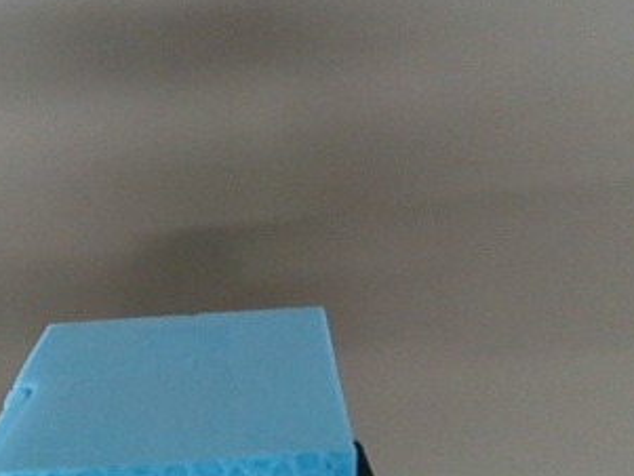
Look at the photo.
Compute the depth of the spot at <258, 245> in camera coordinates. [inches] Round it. That's 10 in.
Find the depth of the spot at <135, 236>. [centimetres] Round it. That's 26 cm.
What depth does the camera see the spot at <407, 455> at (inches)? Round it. Close to 12 in.
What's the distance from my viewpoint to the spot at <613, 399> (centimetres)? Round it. Approximately 31 cm.
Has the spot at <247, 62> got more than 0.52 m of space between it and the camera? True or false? False
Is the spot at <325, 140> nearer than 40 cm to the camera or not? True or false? True
